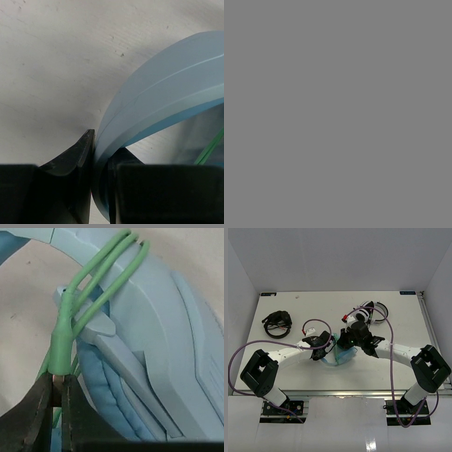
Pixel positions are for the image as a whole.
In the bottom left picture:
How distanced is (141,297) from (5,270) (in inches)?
6.85

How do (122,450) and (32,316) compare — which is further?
(32,316)

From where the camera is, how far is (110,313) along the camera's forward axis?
0.474ft

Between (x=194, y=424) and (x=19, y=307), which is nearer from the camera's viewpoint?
(x=194, y=424)

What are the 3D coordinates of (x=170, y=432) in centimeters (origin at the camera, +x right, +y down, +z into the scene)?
(2.4, 3.8, 14.3)

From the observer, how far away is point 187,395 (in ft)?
0.452

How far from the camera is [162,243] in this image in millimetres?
246

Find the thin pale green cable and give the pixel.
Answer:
[112, 262]

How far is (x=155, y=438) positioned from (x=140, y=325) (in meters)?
0.047

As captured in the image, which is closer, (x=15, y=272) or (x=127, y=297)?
(x=127, y=297)

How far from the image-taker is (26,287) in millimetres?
271

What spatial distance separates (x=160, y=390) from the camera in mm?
138

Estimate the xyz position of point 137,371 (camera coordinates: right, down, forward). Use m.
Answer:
(0.010, 0.013, 0.139)

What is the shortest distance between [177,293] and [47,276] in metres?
0.142

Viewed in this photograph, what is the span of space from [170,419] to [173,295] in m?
0.052

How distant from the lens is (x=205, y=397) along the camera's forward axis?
14.2 cm

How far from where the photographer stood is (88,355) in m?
0.141

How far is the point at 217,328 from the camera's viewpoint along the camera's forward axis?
0.531ft

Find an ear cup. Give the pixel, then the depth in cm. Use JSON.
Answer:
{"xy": [186, 349], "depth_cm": 14.3}
